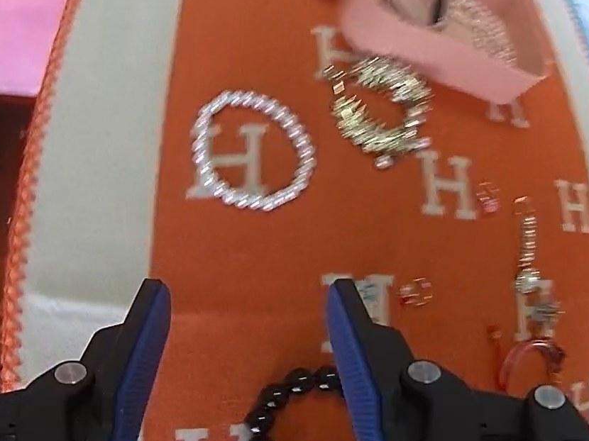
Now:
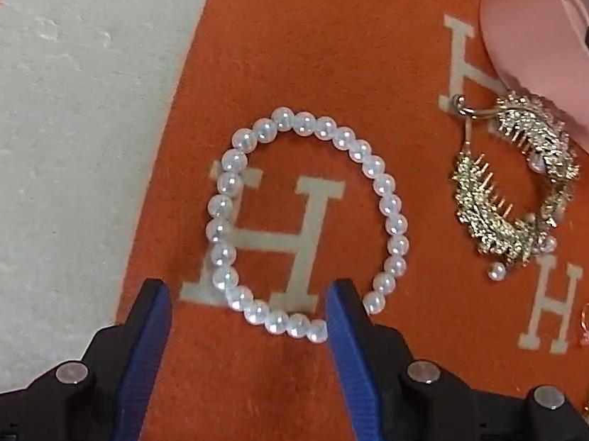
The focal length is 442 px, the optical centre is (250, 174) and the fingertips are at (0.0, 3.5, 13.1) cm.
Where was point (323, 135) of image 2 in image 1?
[246, 103]
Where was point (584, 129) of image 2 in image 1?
[427, 67]
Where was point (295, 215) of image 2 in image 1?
[242, 145]
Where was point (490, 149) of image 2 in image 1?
[361, 92]
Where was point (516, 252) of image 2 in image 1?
[391, 149]
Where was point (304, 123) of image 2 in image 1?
[234, 99]
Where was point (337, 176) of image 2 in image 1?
[262, 122]
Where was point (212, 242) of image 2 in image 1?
[199, 165]
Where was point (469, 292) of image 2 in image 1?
[366, 178]
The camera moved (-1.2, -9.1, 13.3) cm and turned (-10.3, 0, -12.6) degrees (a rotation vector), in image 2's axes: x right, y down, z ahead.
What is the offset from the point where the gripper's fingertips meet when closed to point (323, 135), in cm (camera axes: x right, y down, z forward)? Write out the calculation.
Match in image 1: (246, 103)
Lens distortion: small
Corrected for the turn = (246, 103) rotated by (10.3, 0, 12.6) degrees = (271, 20)
Shift in y = 20 − 135 = -115 px
Pixels from centre = 20 − 174 = -154 px
Depth = (focal length × move down − pixels from centre × move ahead) ÷ shift = (442 × (-9.1) − (-154) × 13.3) ÷ (-115) = (-4022.2 − (-2048.2)) ÷ (-115) = -1974 ÷ (-115) = 17.2 cm
Right of the camera = (x − centre x) × depth ÷ focal length = (323 − 250) × 17.2 ÷ 442 = 2.8 cm
Down from the camera = (y − centre y) × depth ÷ focal length = (135 − 174) × 17.2 ÷ 442 = -1.5 cm
Offset = (right, down, depth) − fingertips = (2.8, -1.5, 17.2) − (0.0, 3.5, 13.1) = (2.8, -5.0, 4.1) cm
If I closed now, would that point be between the fingertips? no
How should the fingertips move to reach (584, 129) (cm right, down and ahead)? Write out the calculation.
Match in image 1: (427, 67)
Lens distortion: too large to triangulate
Estimated depth ≈ 18.8 cm
Right of the camera ≈ 18.2 cm
Down from the camera ≈ -2.4 cm
Offset = (right, down, depth) − fingertips = (18.2, -2.4, 18.8) − (0.0, 3.5, 13.1) = (18.2, -5.9, 5.7) cm
If I closed now, would that point be between the fingertips? no
